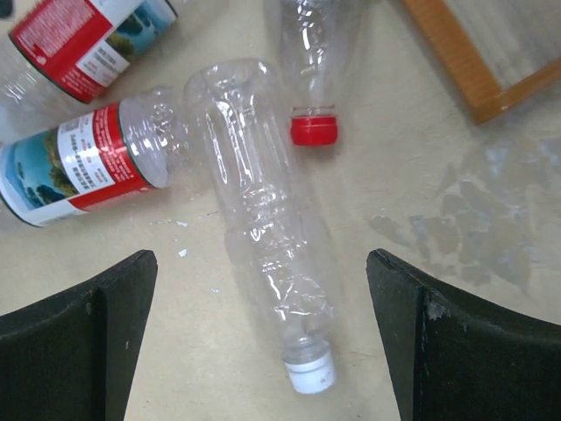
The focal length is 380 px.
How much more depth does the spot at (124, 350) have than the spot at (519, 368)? 5.1 cm.
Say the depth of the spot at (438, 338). 9.1 cm.
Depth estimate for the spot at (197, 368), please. 28.5 cm.
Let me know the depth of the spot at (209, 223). 28.3 cm.
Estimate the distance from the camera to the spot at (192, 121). 23.1 cm.
